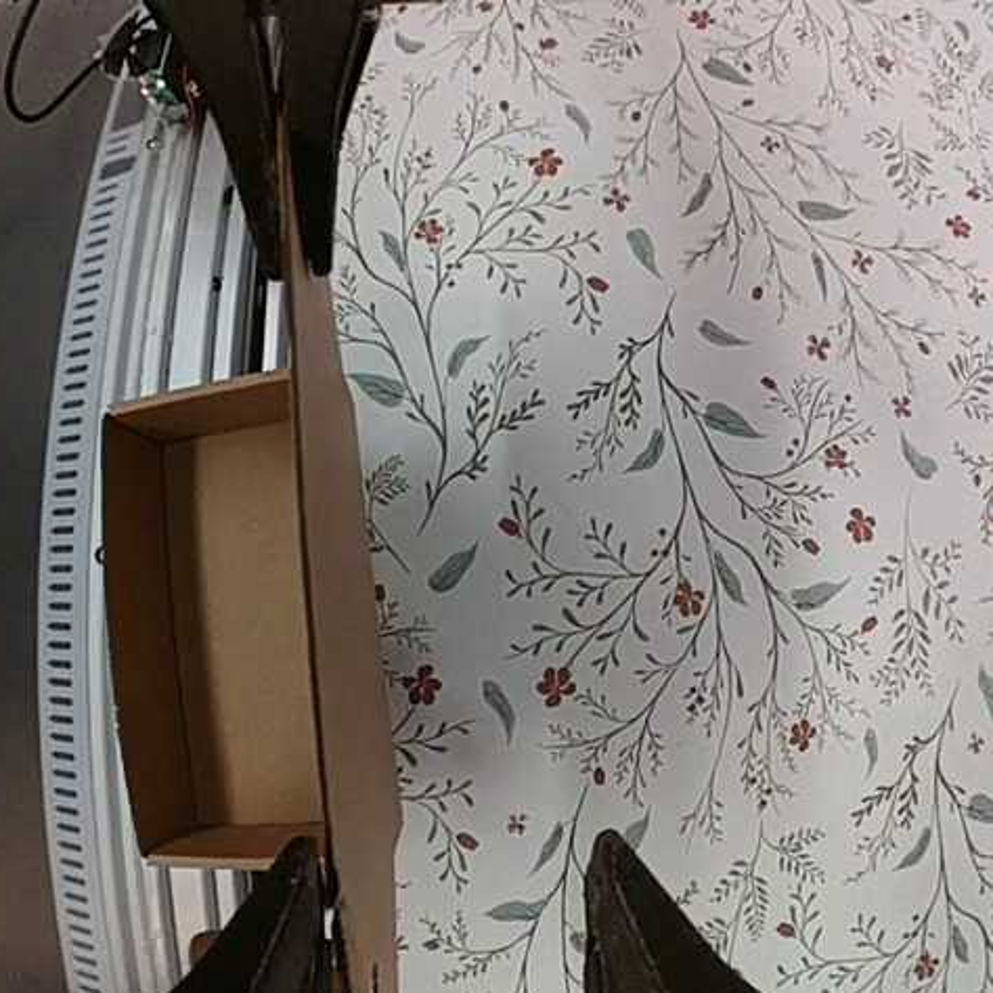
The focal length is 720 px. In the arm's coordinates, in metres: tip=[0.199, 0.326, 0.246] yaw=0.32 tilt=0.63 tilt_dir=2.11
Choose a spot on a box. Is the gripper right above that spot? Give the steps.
Box: pixel (254, 721)
Spot straight below the gripper: (533, 703)
Gap right in the image ~ -0.106 m
Gap up in the image ~ -0.001 m
Image right, in the arm's axes = (cos(yaw), sin(yaw)) = (cos(0.32), sin(0.32)) = (0.949, 0.315)
Image up, in the arm's axes = (-sin(yaw), cos(yaw)) = (-0.315, 0.949)
Move = gap right * image right + gap up * image up = -0.106 * (0.949, 0.315) + (-0.001) * (-0.315, 0.949) = (-0.100, -0.034) m
Goal = tip + move = (0.199, 0.326) + (-0.100, -0.034) = (0.099, 0.292) m
Distance to move = sqrt((-0.100)**2 + (-0.034)**2) = 0.106 m
Lined up (within 0.02 m)? 0.106 >= 0.02, so no
